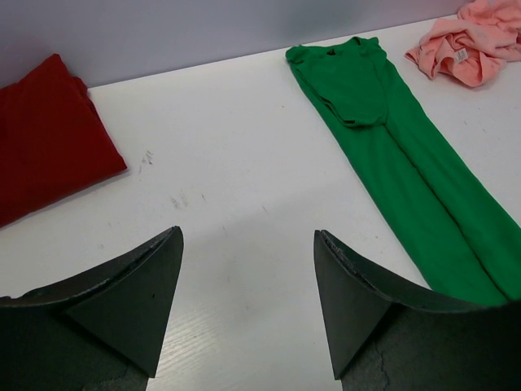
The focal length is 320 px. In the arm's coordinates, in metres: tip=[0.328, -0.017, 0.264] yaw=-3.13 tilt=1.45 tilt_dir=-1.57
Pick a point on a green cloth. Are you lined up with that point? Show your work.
Green cloth: at (460, 238)
Going straight down, the gripper lands at: (231, 331)
Error right in the picture: about 0.319 m
Error up in the picture: about 0.133 m
Picture right, in the arm's axes = (cos(yaw), sin(yaw)) = (cos(-3.13), sin(-3.13)) = (-1.000, -0.012)
Picture up, in the arm's axes = (-sin(yaw), cos(yaw)) = (0.012, -1.000)
Move = error right * picture right + error up * picture up = 0.319 * (-1.000, -0.012) + 0.133 * (0.012, -1.000) = (-0.317, -0.137) m
New position = tip + move = (0.328, -0.017) + (-0.317, -0.137) = (0.011, -0.154) m
Length of the move = sqrt((-0.317)^2 + (-0.137)^2) = 0.345 m
Lined up (within 0.02 m)? 0.345 >= 0.02, so no
